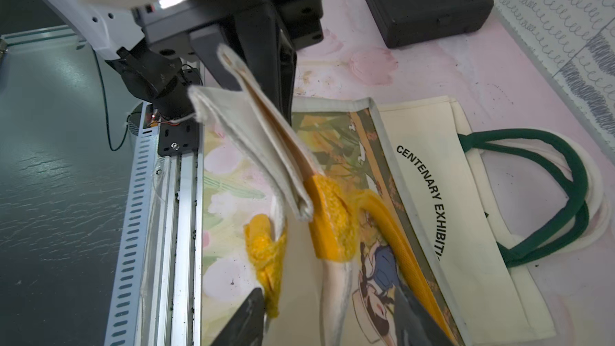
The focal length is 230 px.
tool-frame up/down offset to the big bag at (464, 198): 12.2 cm down
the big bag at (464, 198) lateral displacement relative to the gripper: 22.2 cm to the right
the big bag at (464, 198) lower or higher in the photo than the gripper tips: higher
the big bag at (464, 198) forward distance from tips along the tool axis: 25.6 cm
